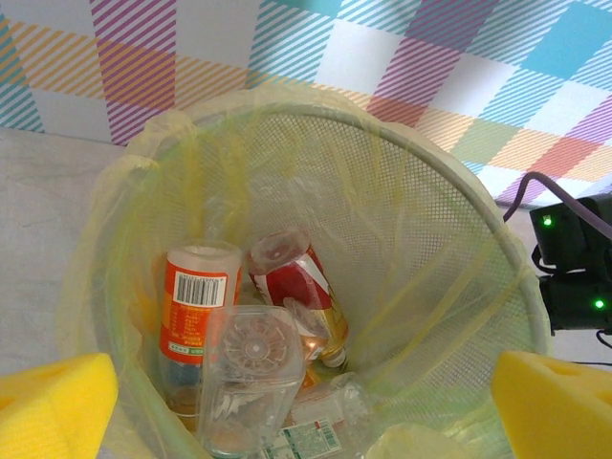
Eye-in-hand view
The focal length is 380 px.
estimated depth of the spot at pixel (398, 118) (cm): 55.8
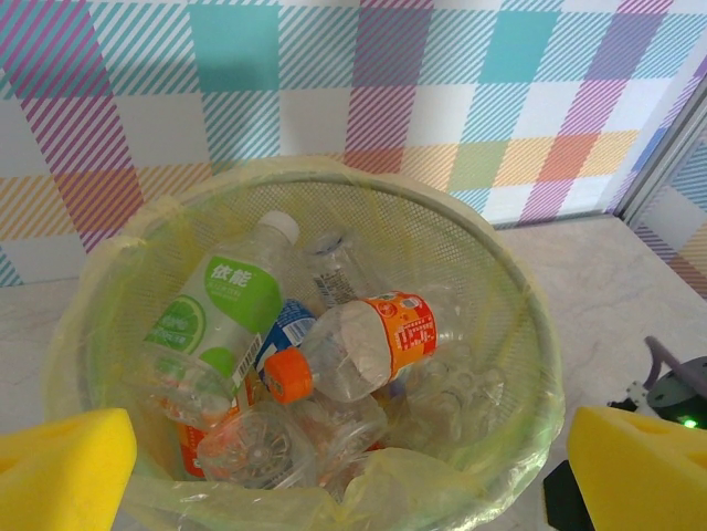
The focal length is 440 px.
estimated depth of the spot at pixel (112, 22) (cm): 40.7
